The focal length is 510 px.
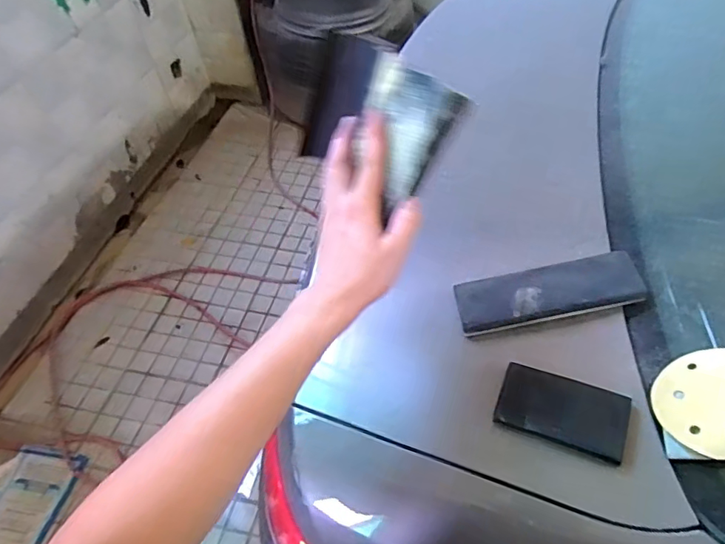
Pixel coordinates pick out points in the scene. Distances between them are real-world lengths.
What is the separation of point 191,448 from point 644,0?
1.400 meters

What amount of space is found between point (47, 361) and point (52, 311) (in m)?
0.308

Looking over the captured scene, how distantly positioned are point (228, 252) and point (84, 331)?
0.678 meters

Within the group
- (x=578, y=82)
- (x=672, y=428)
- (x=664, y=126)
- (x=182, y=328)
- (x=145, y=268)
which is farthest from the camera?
(x=145, y=268)

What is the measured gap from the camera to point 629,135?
82.0cm

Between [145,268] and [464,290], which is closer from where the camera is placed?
[464,290]

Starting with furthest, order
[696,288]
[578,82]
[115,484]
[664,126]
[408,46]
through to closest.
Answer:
[408,46] > [578,82] > [664,126] > [696,288] > [115,484]

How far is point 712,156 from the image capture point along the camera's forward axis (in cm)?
72.0

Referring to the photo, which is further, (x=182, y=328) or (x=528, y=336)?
(x=182, y=328)

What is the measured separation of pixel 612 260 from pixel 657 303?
0.253ft

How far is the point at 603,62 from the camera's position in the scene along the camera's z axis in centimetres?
100.3

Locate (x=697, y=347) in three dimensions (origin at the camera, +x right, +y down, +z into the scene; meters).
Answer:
(0.401, 0.090, 0.568)

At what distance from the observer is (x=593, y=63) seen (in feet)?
3.311

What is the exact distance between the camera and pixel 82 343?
225.6cm

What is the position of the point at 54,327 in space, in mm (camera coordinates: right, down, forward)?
(-1338, 233, 2457)

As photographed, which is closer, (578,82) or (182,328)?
(578,82)

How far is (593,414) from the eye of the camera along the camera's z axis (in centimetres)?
54.3

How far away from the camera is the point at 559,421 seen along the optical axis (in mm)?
550

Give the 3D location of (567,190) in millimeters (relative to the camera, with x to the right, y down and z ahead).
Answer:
(333, -132, 781)

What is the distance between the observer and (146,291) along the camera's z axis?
2453 millimetres

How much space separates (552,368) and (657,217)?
289mm

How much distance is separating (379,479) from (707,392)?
39.7cm

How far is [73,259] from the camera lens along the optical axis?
2564 millimetres
